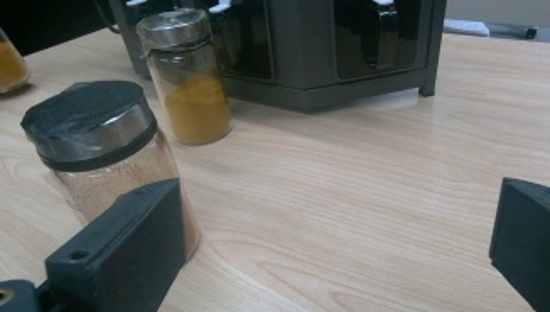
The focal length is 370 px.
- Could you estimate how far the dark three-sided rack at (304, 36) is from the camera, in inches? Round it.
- 13 inches.
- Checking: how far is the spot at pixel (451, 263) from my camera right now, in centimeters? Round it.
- 21 centimeters.
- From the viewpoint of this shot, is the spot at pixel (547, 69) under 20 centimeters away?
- No.
